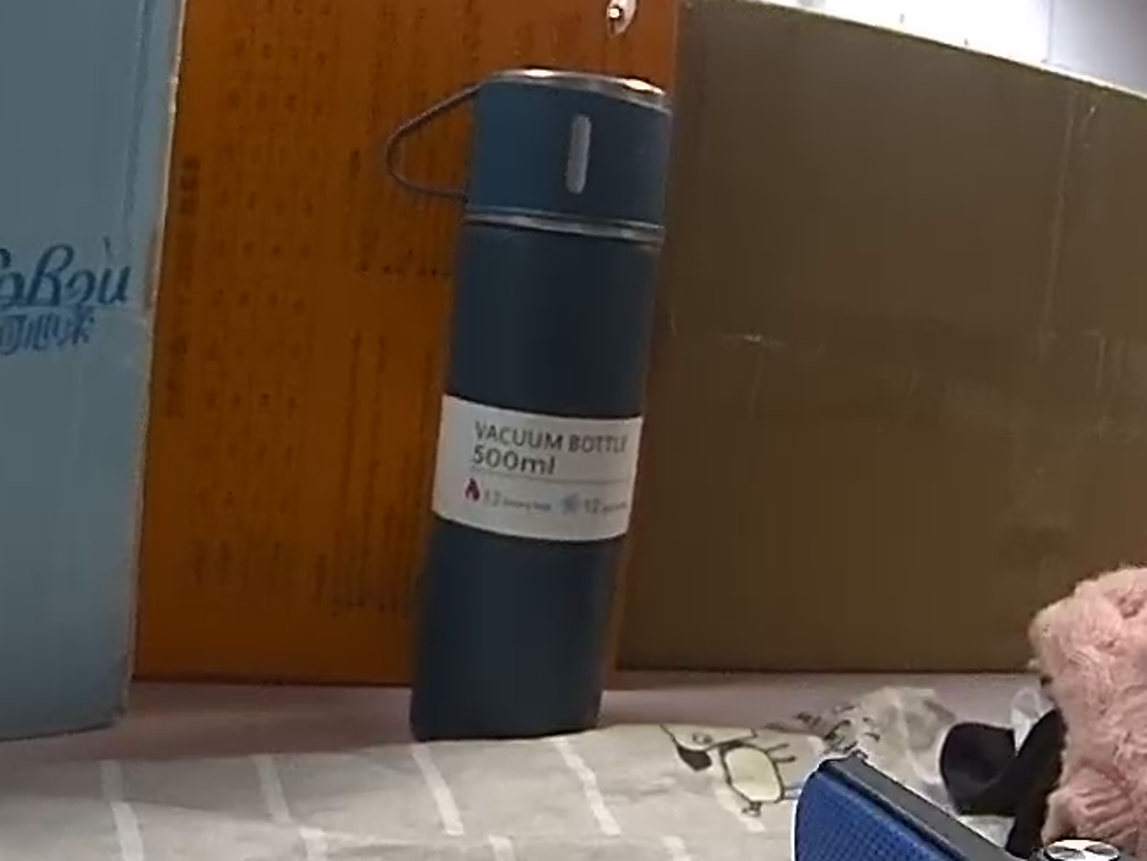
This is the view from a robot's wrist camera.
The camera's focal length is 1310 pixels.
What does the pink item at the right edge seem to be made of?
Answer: It seems to be made of soft, fluffy fabric.
how wide is the white label at x=542, y=409, more than 0.8 inches? Reply YES or NO.
Answer: YES
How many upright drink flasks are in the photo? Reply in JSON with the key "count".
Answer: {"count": 1}
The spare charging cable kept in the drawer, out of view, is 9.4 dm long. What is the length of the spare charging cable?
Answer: 9.4 dm
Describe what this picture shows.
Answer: A dark blue vacuum bottle with a carry loop stands on a patterned cloth in front of blue, orange and brown boxes, with a pink fluffy item and part of a bright blue object at the lower right.
Which is further off, the orange carton at x=302, y=339 or the plain brown cardboard box at x=986, y=374?
Answer: The plain brown cardboard box
